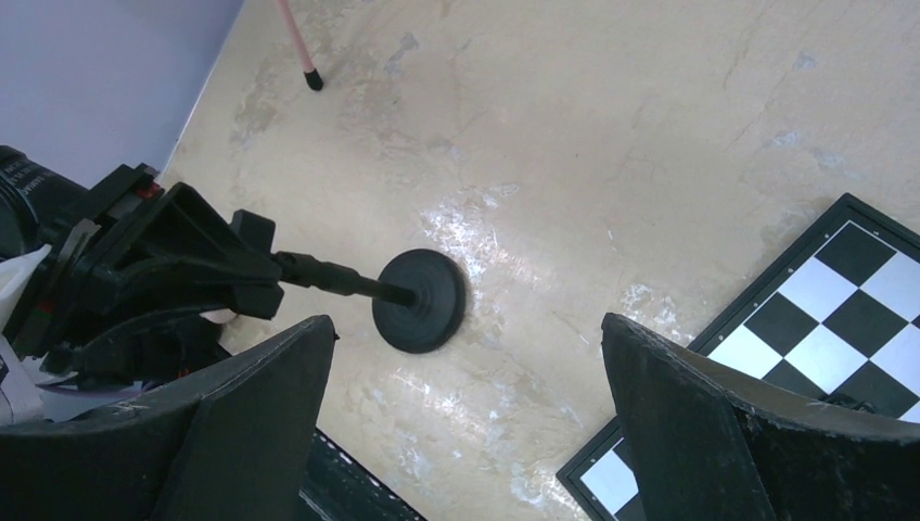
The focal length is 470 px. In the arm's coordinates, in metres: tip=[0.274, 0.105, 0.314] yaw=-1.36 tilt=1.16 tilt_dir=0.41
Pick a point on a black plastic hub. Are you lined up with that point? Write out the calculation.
Black plastic hub: at (417, 326)
Going straight down, the gripper lands at: (608, 391)
Error right in the image ≈ -0.184 m
Error up in the image ≈ 0.069 m
Image right, in the arm's axes = (cos(yaw), sin(yaw)) = (cos(-1.36), sin(-1.36)) = (0.209, -0.978)
Image up, in the arm's axes = (-sin(yaw), cos(yaw)) = (0.978, 0.209)
Move = error right × image right + error up × image up = -0.184 × (0.209, -0.978) + 0.069 × (0.978, 0.209) = (0.029, 0.194) m
New position = tip + move = (0.274, 0.105) + (0.029, 0.194) = (0.303, 0.299) m
Distance to move = √(0.029² + 0.194²) = 0.196 m
Lined up (within 0.02 m)? 0.196 ≥ 0.02, so no
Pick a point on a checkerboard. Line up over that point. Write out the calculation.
Checkerboard: at (816, 331)
Going straight down, the gripper lands at: (608, 391)
Error right in the image ≈ 0.155 m
Error up in the image ≈ 0.037 m
Image right, in the arm's axes = (cos(yaw), sin(yaw)) = (cos(-1.36), sin(-1.36)) = (0.209, -0.978)
Image up, in the arm's axes = (-sin(yaw), cos(yaw)) = (0.978, 0.209)
Move = error right × image right + error up × image up = 0.155 × (0.209, -0.978) + 0.037 × (0.978, 0.209) = (0.069, -0.144) m
New position = tip + move = (0.274, 0.105) + (0.069, -0.144) = (0.343, -0.039) m
Distance to move = √(0.069² + (-0.144)²) = 0.160 m
Lined up already (within 0.02 m)? 0.160 ≥ 0.02, so no
